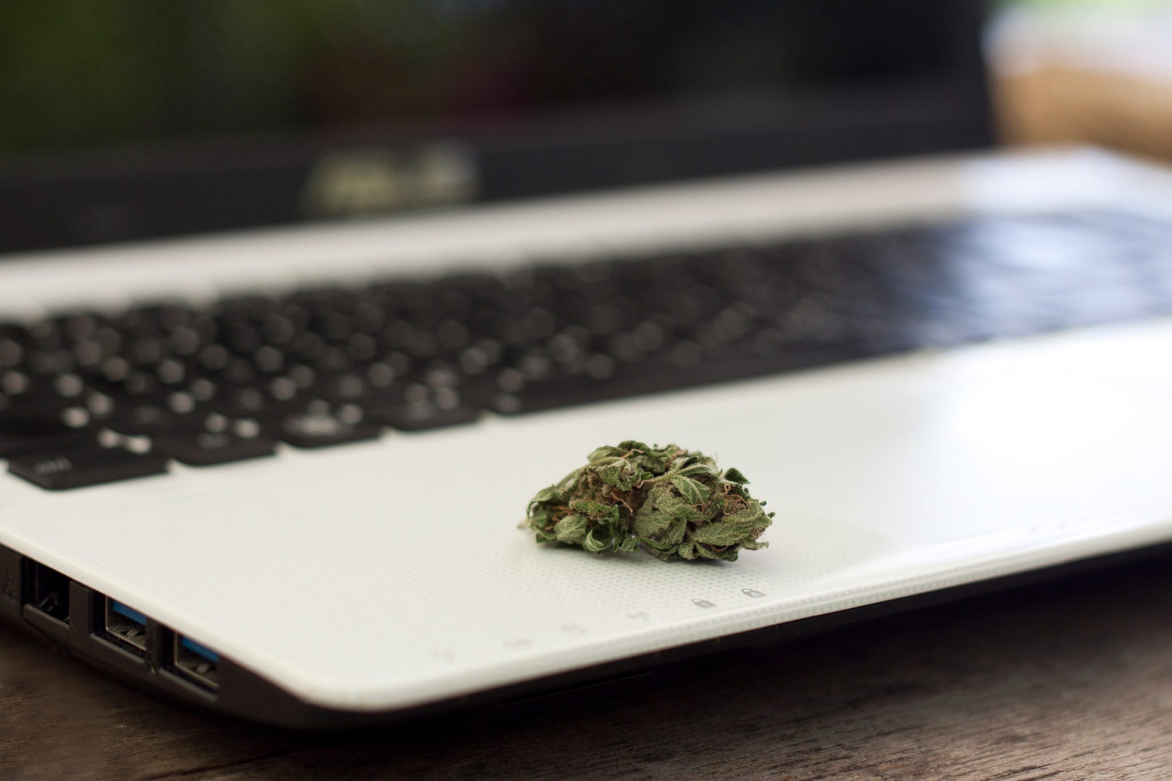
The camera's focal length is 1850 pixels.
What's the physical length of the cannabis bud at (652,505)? approx. 25 millimetres
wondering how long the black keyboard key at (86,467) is approx. 18 millimetres
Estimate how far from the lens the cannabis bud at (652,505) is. approx. 188 millimetres
